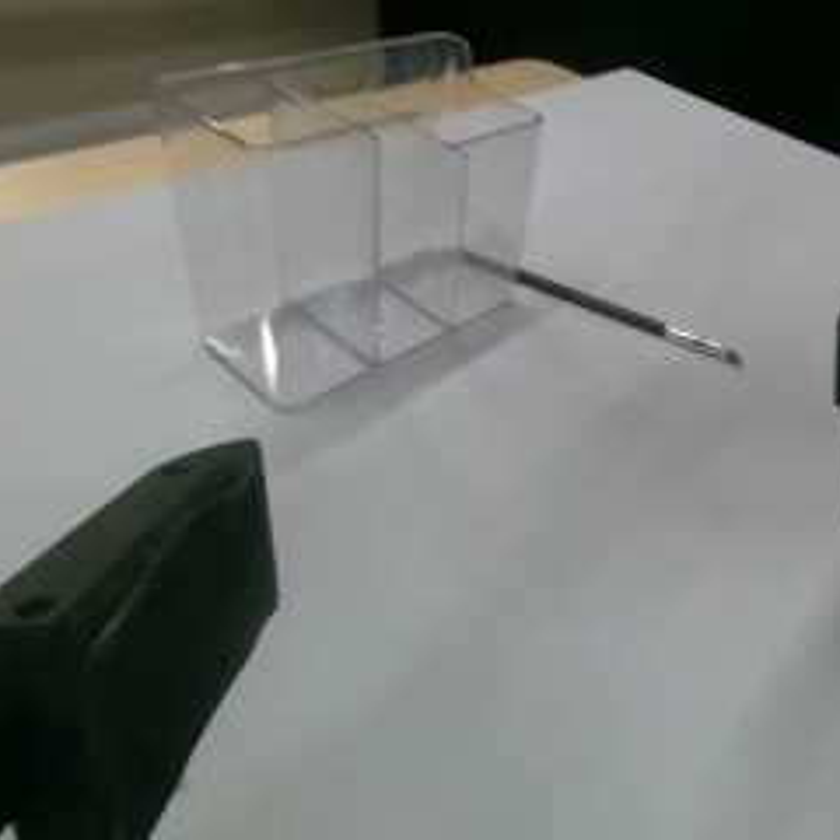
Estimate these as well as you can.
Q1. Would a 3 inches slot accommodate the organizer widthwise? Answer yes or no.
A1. no

